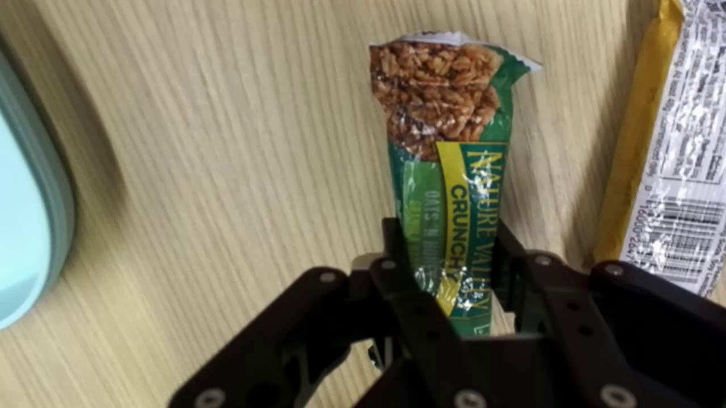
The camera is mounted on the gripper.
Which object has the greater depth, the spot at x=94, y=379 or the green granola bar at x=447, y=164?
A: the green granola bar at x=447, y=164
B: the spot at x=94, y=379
B
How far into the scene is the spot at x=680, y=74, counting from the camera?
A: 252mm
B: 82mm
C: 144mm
C
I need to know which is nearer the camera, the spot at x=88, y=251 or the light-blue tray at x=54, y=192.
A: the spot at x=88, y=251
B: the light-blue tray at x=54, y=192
B
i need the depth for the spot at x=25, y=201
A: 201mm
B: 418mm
A
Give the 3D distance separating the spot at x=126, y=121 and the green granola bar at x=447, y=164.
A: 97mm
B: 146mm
B
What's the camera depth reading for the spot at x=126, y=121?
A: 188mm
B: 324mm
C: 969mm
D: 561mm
A
